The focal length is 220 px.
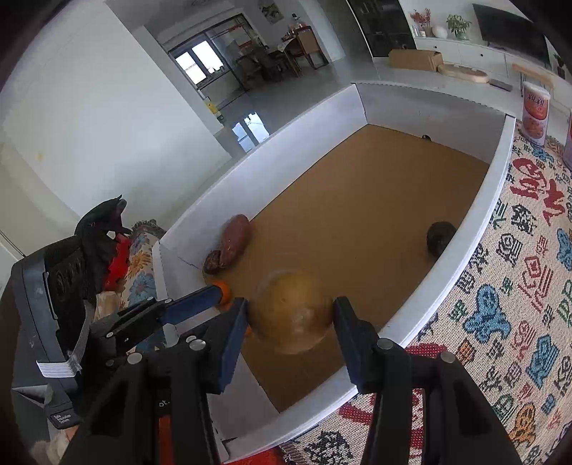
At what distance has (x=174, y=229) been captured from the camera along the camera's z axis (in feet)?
0.960

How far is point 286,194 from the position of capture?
0.365 meters

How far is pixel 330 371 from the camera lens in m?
0.189

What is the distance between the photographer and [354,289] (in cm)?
22.7

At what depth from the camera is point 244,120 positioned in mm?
2636

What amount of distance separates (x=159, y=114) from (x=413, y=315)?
1936 millimetres

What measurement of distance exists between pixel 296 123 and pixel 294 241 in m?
0.190

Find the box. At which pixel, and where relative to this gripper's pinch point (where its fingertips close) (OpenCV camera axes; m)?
[476,229], offset (0.126, -0.048, -0.019)

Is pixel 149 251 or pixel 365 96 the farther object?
pixel 149 251

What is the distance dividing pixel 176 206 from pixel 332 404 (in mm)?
2085

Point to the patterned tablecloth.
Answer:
(518, 286)

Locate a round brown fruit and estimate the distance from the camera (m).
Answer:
[291, 314], 0.103 m

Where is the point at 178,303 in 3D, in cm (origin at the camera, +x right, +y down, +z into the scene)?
(-9.7, 5.0, 17.1)

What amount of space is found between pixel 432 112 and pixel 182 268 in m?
0.458

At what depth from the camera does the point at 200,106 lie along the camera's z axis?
242.8 centimetres

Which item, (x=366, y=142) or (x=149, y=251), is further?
(x=149, y=251)

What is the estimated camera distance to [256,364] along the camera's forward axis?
225 millimetres

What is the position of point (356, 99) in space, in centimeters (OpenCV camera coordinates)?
(12.8, -28.1, 34.0)

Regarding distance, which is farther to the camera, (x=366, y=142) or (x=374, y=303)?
(x=366, y=142)

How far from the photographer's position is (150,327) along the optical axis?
146 millimetres
